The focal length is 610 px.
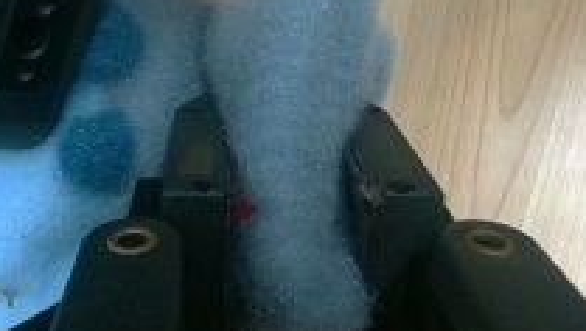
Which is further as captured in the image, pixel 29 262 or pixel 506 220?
pixel 506 220

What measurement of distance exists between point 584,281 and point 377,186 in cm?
16.0

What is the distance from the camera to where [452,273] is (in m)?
0.068

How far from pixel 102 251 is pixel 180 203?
0.011 metres

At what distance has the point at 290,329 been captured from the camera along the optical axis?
0.074m

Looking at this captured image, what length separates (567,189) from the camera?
0.216 m

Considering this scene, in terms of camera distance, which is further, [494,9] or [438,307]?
[494,9]

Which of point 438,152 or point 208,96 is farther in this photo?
point 438,152

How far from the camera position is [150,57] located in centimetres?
9.4

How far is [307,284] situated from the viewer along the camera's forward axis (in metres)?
0.074

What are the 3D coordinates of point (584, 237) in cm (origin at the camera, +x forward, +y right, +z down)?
(21.1, 9.3, 2.3)

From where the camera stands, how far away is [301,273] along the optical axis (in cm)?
7.5

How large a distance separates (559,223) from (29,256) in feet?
0.563

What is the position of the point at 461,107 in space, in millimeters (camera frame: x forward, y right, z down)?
(228, 60, -21)

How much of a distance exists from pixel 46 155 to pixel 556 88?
0.188 m

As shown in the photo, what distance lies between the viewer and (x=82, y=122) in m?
0.089

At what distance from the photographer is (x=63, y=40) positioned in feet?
0.247

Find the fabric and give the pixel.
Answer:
(298, 71)
